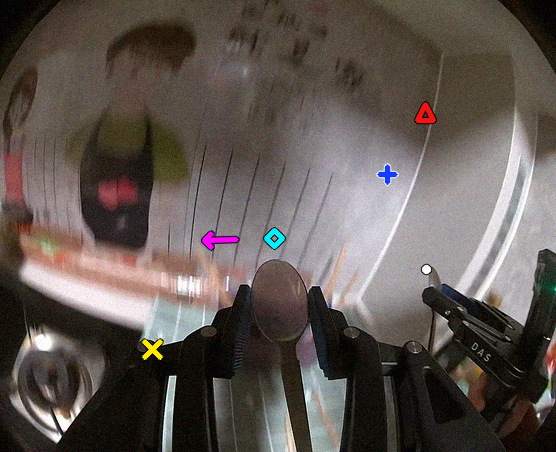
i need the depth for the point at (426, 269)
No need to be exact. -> 31 centimeters
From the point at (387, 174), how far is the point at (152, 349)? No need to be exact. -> 41 centimeters
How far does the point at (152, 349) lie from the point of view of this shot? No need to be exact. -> 6 centimeters
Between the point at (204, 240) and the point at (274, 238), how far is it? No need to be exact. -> 12 centimeters
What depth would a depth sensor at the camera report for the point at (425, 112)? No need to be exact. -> 30 centimeters
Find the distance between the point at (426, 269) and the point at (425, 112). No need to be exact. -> 31 centimeters
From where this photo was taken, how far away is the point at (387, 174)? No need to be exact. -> 35 centimeters
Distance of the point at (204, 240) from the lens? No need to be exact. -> 35 centimeters
